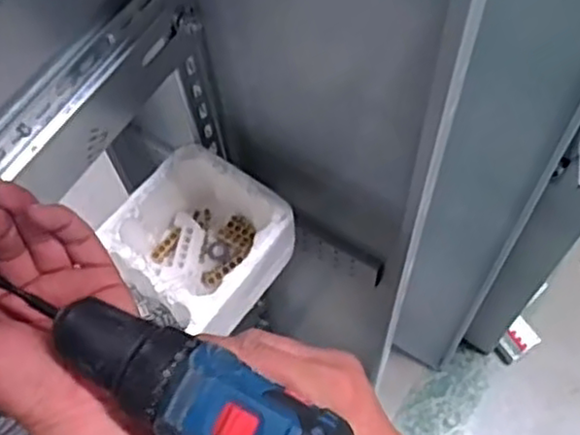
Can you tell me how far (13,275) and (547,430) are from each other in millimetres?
1310

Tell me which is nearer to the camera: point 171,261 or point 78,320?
point 78,320

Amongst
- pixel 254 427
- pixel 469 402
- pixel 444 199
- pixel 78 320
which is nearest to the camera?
pixel 254 427

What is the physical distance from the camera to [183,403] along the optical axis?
1.020ft

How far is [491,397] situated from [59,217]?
4.136ft

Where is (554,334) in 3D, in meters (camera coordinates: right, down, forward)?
(0.565, 0.250, 1.482)

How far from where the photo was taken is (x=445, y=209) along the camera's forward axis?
116.3cm

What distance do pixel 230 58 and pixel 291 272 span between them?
0.505 metres

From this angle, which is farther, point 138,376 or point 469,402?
point 469,402

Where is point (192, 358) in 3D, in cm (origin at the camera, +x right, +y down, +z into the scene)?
(-4.5, 6.5, 32.3)

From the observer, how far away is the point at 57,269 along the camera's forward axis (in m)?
0.407

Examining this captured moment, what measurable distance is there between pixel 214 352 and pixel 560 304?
1.320 m

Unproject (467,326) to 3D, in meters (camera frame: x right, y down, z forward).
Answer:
(0.350, 0.215, 1.366)

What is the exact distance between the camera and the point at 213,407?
1.024ft

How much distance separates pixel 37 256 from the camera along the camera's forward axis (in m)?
0.404

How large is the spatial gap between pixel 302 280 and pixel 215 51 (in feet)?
1.767

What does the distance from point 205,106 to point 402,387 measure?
100.9 centimetres

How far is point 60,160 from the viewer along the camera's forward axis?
452mm

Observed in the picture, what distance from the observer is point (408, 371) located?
146.9cm

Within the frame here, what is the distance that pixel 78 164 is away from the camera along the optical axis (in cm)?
47.2

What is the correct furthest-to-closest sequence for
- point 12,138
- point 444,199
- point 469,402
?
point 469,402 → point 444,199 → point 12,138

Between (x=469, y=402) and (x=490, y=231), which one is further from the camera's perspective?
(x=469, y=402)

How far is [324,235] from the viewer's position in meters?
0.731
